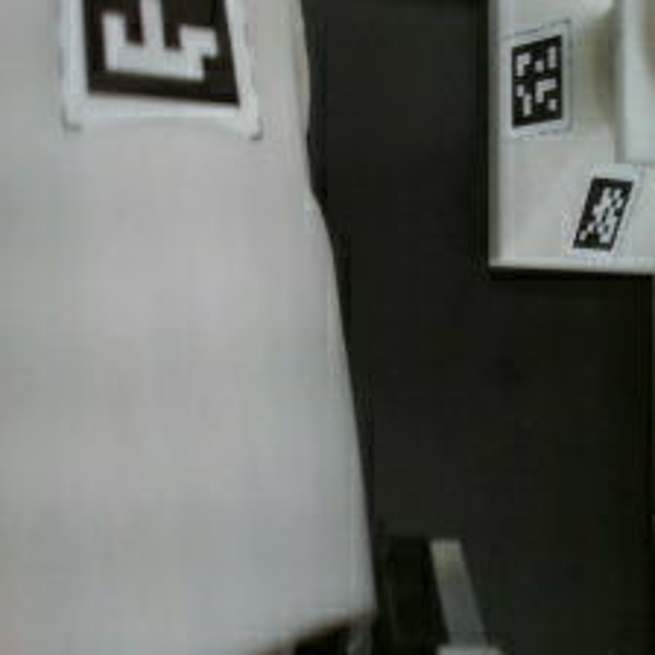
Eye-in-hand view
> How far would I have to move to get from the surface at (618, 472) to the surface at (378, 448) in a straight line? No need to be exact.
Roughly 12 cm.
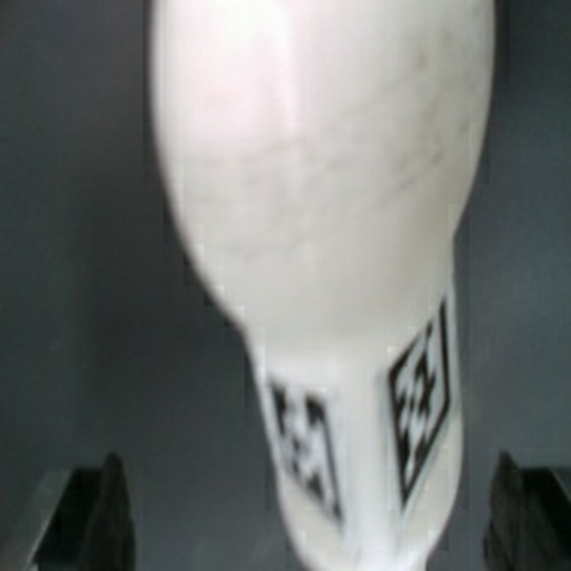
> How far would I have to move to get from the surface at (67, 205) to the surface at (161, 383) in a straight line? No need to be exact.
Roughly 4 cm.
